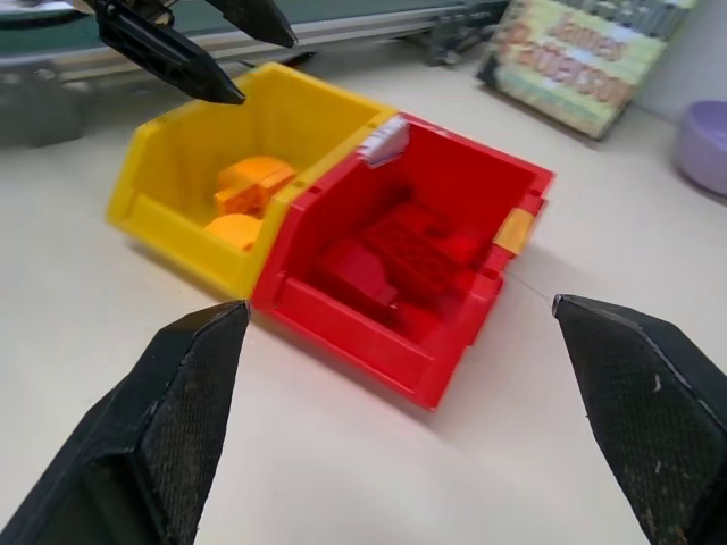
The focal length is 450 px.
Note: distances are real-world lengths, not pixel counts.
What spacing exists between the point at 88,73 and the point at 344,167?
25.6 cm

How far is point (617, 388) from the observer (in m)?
0.08

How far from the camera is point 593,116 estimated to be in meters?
0.48

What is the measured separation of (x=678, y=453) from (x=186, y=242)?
257mm

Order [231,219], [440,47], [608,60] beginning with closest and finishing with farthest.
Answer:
[231,219] < [608,60] < [440,47]

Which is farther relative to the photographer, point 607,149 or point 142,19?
point 607,149

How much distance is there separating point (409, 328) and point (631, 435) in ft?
0.70

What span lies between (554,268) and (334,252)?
0.595 ft

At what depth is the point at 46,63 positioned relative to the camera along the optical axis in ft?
1.14

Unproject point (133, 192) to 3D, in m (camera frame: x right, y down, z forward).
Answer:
(-0.142, -0.050, 0.281)

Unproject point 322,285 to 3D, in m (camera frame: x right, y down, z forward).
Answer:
(-0.023, 0.009, 0.280)

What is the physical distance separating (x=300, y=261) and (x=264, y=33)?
0.16m

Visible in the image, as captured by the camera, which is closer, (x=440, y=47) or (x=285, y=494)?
(x=285, y=494)

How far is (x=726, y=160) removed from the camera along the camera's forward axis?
0.42 m

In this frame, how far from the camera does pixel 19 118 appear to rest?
0.36 metres

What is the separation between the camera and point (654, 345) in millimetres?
71

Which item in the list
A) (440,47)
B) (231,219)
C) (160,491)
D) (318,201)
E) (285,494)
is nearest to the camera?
(160,491)

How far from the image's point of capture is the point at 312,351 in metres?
0.28

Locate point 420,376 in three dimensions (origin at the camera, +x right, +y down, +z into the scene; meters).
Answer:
(0.032, 0.054, 0.229)

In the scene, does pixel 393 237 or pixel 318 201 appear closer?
pixel 318 201

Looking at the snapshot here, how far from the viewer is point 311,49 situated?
1.565 ft

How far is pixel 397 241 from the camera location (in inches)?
12.65

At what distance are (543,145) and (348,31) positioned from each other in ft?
0.81
